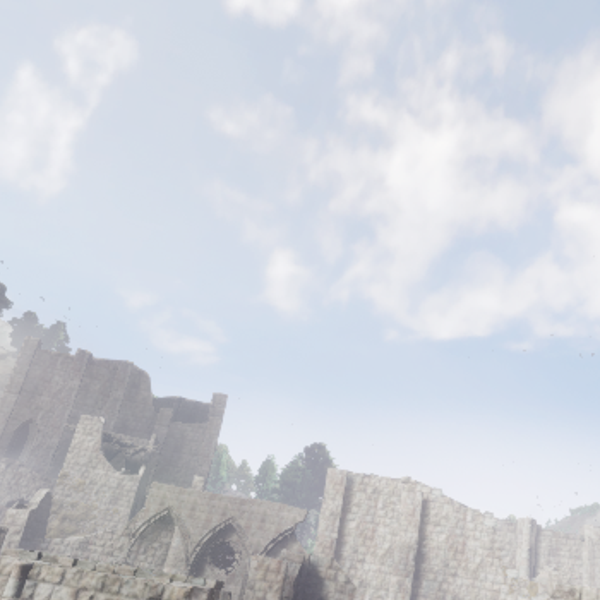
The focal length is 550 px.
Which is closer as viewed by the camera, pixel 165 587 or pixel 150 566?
pixel 165 587

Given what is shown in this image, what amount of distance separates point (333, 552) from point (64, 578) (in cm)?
2081

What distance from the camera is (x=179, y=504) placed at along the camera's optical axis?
115 ft

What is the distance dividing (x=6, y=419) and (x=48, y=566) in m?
44.0

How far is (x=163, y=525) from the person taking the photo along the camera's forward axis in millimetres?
34718

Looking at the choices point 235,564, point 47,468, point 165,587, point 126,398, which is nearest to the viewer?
point 165,587

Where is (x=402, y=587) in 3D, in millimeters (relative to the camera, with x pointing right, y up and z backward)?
(6196, -17673, -30836)

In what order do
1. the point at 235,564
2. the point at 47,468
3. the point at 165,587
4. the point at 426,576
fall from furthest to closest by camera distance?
the point at 47,468
the point at 235,564
the point at 426,576
the point at 165,587

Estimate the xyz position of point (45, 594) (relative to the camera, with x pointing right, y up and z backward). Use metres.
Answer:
(-7.10, -8.47, -15.44)

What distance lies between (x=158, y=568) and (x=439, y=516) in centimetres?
1795

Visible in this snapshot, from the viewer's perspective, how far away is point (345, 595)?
22.9m

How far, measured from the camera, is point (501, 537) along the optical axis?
3973 cm

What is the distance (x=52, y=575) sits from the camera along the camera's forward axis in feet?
51.4

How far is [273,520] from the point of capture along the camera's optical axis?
34.3 m

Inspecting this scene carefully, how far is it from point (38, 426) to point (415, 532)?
129 feet

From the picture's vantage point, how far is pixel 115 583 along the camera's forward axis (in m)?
15.4

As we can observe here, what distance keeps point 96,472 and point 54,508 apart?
3.90 m

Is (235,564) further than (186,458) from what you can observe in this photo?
No

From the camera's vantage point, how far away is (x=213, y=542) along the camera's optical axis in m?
34.1

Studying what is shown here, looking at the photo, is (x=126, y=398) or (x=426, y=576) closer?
(x=426, y=576)

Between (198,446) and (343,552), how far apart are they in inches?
1059

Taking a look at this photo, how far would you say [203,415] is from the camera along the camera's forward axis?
221 feet

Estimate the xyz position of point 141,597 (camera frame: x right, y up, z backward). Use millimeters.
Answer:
(-4420, -8560, -15142)
